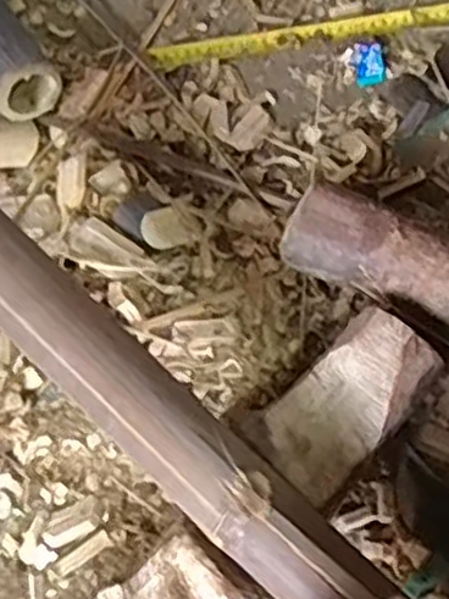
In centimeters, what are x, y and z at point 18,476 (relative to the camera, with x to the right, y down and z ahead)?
(-14.1, 12.1, 59.0)

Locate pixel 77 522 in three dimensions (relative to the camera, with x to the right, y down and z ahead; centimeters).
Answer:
(-9.8, 14.8, 57.3)

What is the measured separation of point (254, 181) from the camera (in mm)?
676

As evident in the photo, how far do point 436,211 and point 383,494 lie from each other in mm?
225

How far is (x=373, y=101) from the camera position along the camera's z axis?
27.78 inches

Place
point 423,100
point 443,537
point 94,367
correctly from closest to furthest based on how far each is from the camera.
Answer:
point 94,367 < point 443,537 < point 423,100

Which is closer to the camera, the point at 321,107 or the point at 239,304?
the point at 239,304

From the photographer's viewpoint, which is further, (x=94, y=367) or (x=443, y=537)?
(x=443, y=537)

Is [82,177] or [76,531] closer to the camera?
[76,531]

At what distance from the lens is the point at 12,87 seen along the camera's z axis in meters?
0.665

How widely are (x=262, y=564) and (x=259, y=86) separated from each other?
1.345 feet

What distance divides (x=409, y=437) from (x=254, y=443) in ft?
0.391

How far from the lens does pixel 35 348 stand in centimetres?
51.5

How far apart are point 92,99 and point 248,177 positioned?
0.154 meters

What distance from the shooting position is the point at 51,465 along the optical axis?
0.592 m

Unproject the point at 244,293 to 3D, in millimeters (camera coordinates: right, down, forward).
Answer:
(15, -5, 631)

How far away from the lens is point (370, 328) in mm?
557

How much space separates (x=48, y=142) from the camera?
0.699m

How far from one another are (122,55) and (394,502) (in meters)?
0.434

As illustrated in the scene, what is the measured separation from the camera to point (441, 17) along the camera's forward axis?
73.7 cm

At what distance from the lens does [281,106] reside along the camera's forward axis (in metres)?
0.709

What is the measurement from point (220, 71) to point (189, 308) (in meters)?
0.230

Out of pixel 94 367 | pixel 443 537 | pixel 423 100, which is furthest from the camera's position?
pixel 423 100
